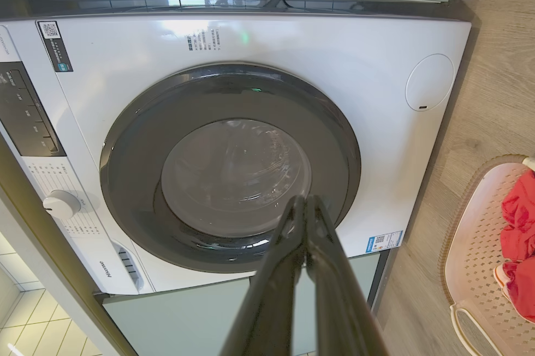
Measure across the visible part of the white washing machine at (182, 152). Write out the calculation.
True span ≈ 81.4 cm
Endpoints: (17, 157), (433, 145)
Apparent span = √((433 - 17)² + (157 - 145)²) = 416 px
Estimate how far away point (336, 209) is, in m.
0.605
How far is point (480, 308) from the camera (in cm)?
43.6
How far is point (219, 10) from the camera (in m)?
0.417
